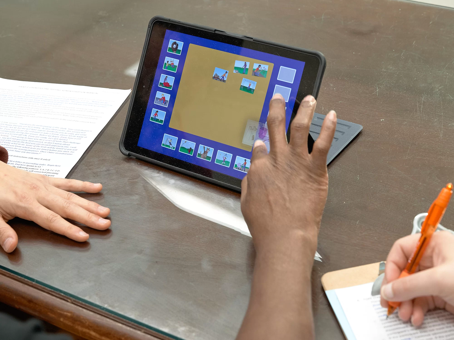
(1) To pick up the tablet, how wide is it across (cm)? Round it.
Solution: 24 cm.
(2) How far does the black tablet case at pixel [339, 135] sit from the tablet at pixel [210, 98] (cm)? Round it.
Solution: 20 cm.
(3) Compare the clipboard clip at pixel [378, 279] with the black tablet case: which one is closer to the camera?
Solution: The clipboard clip.
